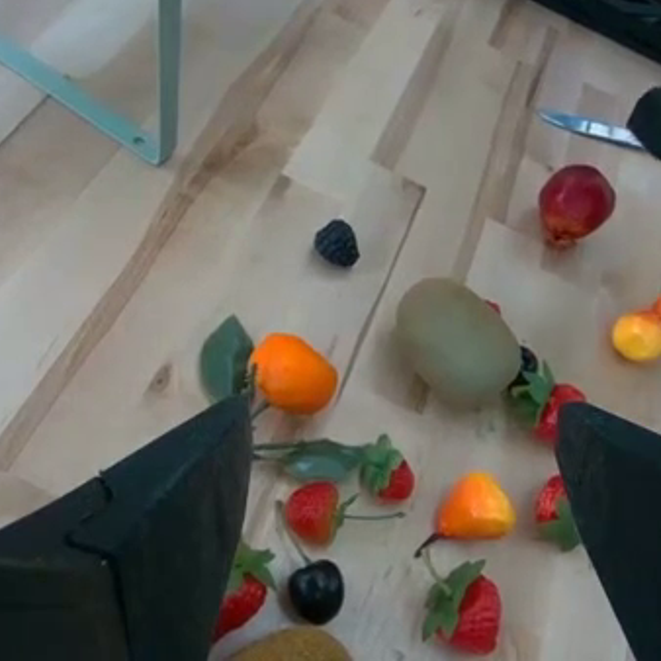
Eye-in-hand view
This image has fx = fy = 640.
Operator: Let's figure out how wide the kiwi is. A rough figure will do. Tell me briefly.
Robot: Just about 7 cm.
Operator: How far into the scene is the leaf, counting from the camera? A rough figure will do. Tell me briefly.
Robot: Close to 32 cm.
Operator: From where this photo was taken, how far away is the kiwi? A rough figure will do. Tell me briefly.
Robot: Roughly 32 cm from the viewpoint.
